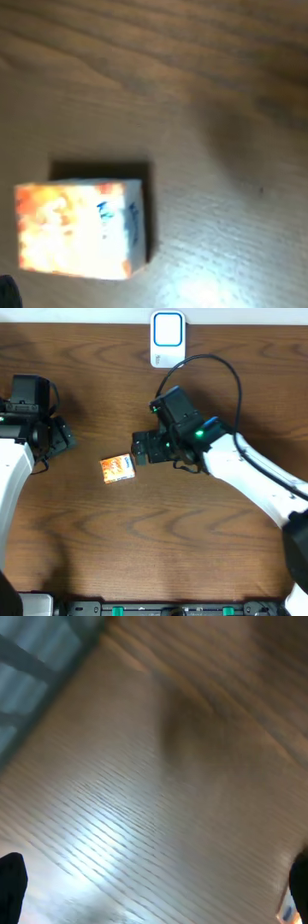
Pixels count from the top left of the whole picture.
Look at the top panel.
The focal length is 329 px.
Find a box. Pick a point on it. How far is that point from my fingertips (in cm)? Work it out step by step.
Where the fingertips would meet: at (178, 297), depth ≈ 9.5 cm
Box: at (82, 228), depth ≈ 17.5 cm
Ahead = object depth - fingertip depth = 17.5 - 9.5 = 8.0 cm
Right of the fingertips ≈ -5.1 cm
Down from the fingertips ≈ -0.7 cm
Straight-line distance = √(ahead² + right² + down²) = √(8.0² + (-5.1)² + (-0.7)²) = 9.5 cm
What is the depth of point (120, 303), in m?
0.205
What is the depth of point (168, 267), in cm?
19.3
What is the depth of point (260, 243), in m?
0.175
